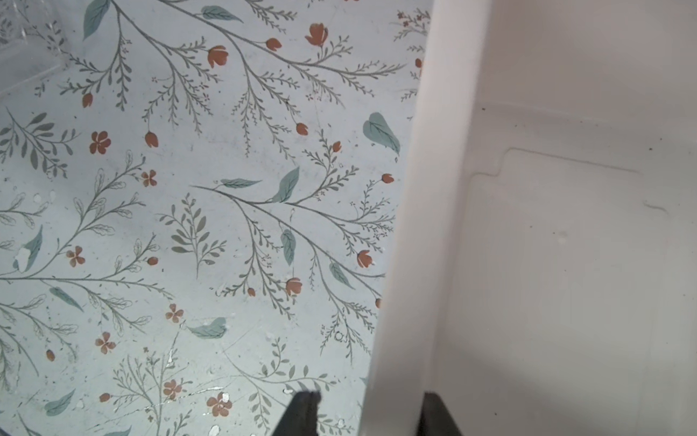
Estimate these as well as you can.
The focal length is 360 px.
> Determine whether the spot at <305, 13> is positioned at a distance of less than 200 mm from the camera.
No
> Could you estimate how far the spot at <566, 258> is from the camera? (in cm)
23.6
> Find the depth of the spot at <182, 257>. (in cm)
26.7
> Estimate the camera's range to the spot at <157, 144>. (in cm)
26.9
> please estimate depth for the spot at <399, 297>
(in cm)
8.1
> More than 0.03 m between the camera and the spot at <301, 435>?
Yes
